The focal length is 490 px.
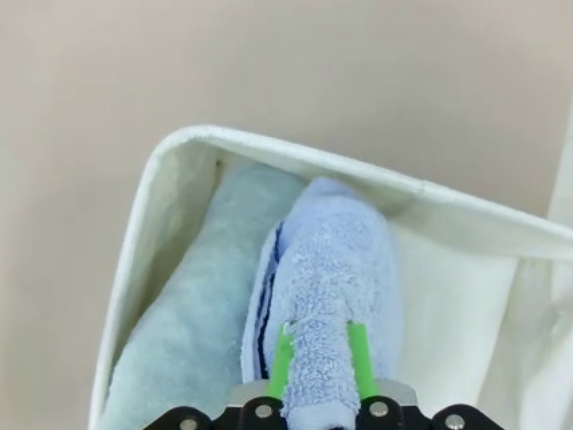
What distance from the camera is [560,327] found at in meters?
0.280

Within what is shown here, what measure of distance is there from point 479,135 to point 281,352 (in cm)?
30.2

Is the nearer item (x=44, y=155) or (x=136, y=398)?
(x=136, y=398)

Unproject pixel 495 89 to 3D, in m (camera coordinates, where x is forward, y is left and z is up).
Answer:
(0.365, -0.171, 0.104)

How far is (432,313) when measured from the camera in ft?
1.177

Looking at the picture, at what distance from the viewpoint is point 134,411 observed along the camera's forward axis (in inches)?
8.20

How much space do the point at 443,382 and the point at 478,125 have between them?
208 millimetres

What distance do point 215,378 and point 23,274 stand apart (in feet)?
0.786

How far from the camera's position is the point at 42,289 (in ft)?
1.238

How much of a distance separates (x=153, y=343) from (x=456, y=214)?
6.79 inches

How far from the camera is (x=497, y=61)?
0.365 meters

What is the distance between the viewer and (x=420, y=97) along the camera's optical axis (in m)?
0.367

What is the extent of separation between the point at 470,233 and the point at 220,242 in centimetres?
15.5

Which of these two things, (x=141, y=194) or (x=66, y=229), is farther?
(x=66, y=229)

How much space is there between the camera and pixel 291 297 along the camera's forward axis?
5.93 inches

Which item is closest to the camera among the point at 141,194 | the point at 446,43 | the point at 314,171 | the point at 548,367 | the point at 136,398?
the point at 136,398

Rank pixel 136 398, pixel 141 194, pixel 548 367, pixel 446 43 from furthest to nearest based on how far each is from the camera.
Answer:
pixel 446 43 → pixel 548 367 → pixel 141 194 → pixel 136 398

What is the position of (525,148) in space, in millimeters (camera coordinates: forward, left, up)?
(363, -195, 55)

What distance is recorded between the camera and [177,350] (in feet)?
0.768

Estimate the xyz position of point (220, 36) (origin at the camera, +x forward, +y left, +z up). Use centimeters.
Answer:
(37.3, 5.4, 14.3)

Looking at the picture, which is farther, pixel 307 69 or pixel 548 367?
pixel 307 69

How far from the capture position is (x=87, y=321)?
37.6 cm

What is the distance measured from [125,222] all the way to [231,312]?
6.27 inches
